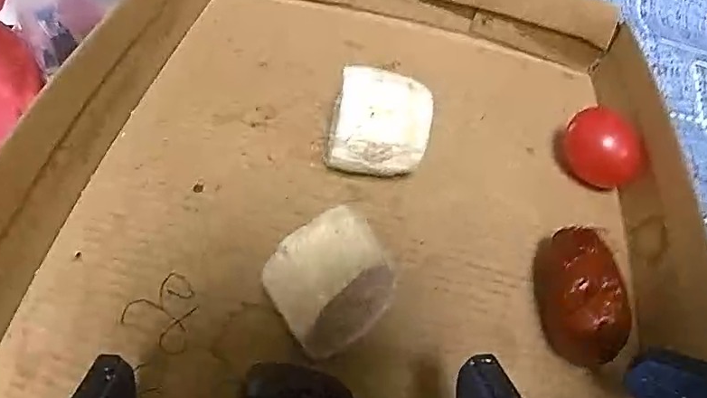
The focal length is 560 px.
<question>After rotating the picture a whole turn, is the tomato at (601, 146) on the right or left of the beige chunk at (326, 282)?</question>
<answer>right</answer>
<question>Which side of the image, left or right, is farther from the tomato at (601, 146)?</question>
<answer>left</answer>
